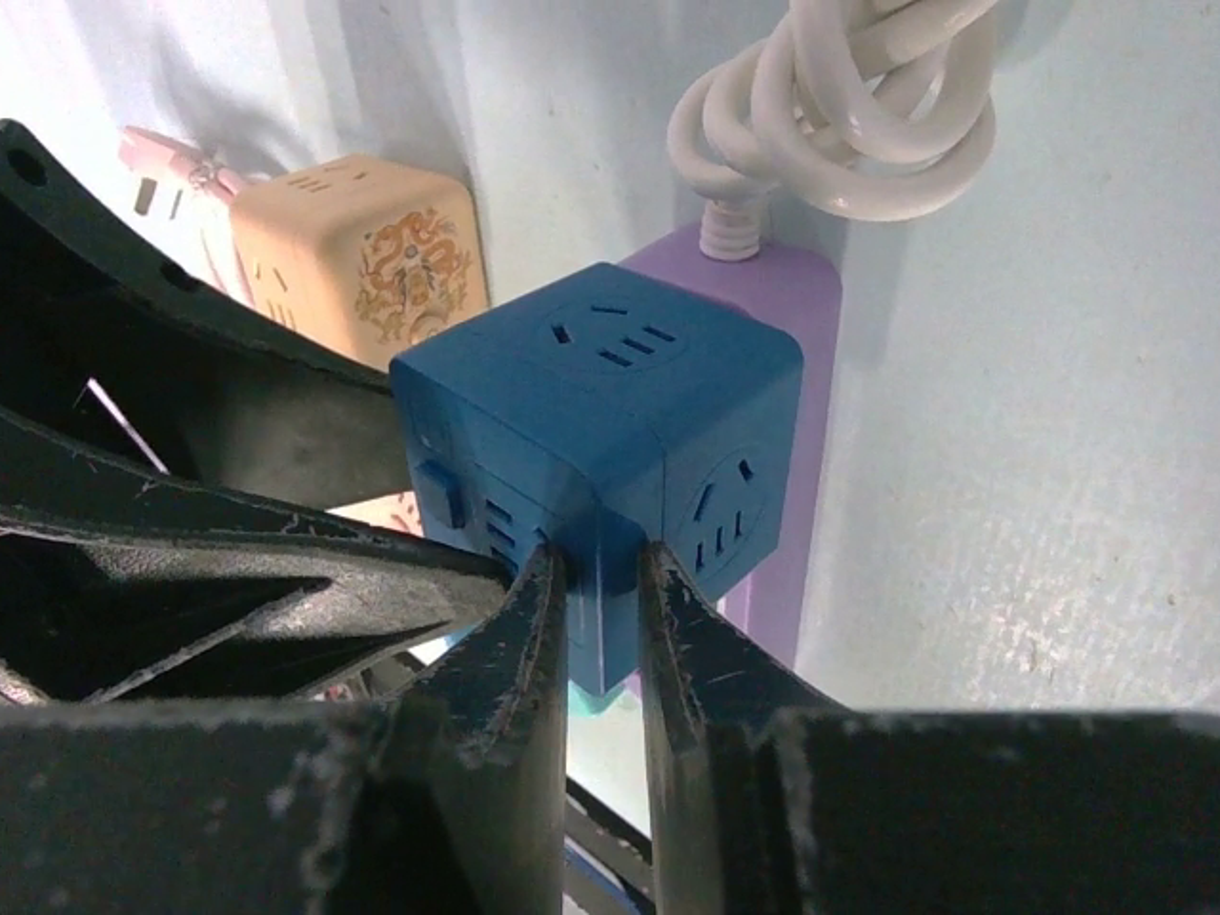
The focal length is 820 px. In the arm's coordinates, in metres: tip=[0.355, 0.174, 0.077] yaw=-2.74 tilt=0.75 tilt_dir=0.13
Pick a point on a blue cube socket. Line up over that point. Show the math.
Blue cube socket: pixel (595, 405)
Going straight down, the gripper lands at: (809, 391)
Error right in the image ≈ -0.008 m
Error up in the image ≈ 0.027 m
Image right, in the arm's axes = (cos(yaw), sin(yaw)) = (cos(-2.74), sin(-2.74)) = (-0.920, -0.391)
Image up, in the arm's axes = (-sin(yaw), cos(yaw)) = (0.391, -0.920)
Move = error right × image right + error up × image up = -0.008 × (-0.920, -0.391) + 0.027 × (0.391, -0.920) = (0.018, -0.022) m
New position = tip + move = (0.355, 0.174) + (0.018, -0.022) = (0.373, 0.152) m
Distance to move = √(0.018² + (-0.022)²) = 0.028 m
Lined up already (within 0.02 m)? 0.028 ≥ 0.02, so no
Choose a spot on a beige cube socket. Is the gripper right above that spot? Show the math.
Beige cube socket: pixel (353, 229)
Going straight down, the gripper lands at: (809, 391)
Error right in the image ≈ -0.129 m
Error up in the image ≈ 0.013 m
Image right, in the arm's axes = (cos(yaw), sin(yaw)) = (cos(-2.74), sin(-2.74)) = (-0.920, -0.391)
Image up, in the arm's axes = (-sin(yaw), cos(yaw)) = (0.391, -0.920)
Move = error right × image right + error up × image up = -0.129 × (-0.920, -0.391) + 0.013 × (0.391, -0.920) = (0.124, 0.038) m
New position = tip + move = (0.355, 0.174) + (0.124, 0.038) = (0.479, 0.212) m
Distance to move = √(0.124² + 0.038²) = 0.130 m
Lined up (within 0.02 m)? 0.130 ≥ 0.02, so no
